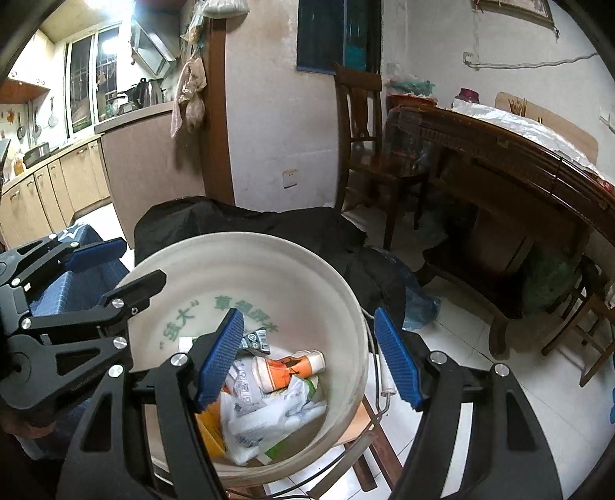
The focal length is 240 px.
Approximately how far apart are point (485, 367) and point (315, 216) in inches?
39.86

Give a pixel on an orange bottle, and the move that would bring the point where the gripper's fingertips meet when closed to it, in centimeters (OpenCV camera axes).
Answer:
[288, 371], offset (-2.7, 11.0, 13.8)

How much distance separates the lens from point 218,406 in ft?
0.75

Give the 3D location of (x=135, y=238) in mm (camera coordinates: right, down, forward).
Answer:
(-724, -64, 786)

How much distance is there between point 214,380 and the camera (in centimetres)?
7.5

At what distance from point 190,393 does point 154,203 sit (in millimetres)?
1256

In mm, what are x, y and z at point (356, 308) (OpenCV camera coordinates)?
(37, 42, 178)

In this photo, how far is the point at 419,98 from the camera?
1092 mm

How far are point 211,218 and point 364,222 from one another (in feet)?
3.05

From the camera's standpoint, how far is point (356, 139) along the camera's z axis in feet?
4.01

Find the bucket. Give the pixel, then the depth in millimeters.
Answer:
(358, 346), 169 millimeters

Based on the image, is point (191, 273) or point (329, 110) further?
point (329, 110)

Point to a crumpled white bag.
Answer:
[261, 419]

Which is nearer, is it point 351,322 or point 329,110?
point 351,322

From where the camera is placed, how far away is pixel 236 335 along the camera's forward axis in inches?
4.20

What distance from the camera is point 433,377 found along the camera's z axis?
0.217 ft

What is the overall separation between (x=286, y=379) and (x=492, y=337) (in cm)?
88.9

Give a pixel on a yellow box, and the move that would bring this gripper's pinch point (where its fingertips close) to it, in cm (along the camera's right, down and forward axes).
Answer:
[211, 423], offset (-11.1, 15.5, 6.8)

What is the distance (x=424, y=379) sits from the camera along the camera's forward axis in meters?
0.07

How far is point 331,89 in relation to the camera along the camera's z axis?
3.362 feet

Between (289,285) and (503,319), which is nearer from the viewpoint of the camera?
(289,285)
